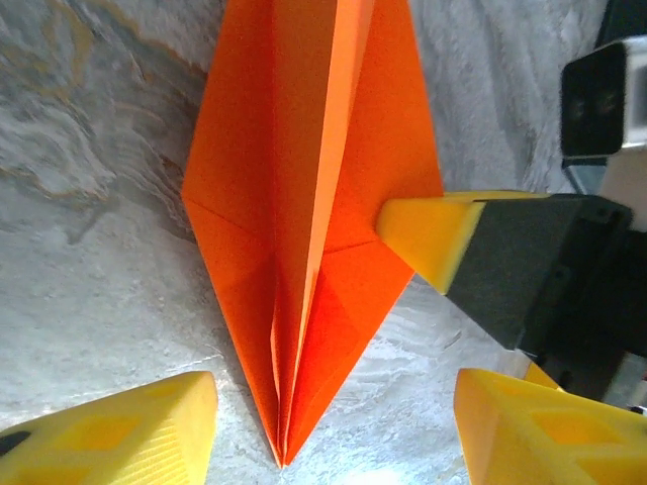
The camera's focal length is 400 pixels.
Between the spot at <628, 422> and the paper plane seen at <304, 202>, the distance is 92 millimeters.
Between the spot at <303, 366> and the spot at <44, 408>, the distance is 84 millimeters.
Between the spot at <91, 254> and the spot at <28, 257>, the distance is 15 millimeters.
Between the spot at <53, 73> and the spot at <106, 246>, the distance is 49 millimeters.
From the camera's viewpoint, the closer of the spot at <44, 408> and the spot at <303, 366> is the spot at <44, 408>.
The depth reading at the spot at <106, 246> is 121 millimeters.
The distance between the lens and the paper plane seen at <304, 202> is 123 millimeters.
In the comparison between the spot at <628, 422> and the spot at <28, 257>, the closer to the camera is the spot at <628, 422>.
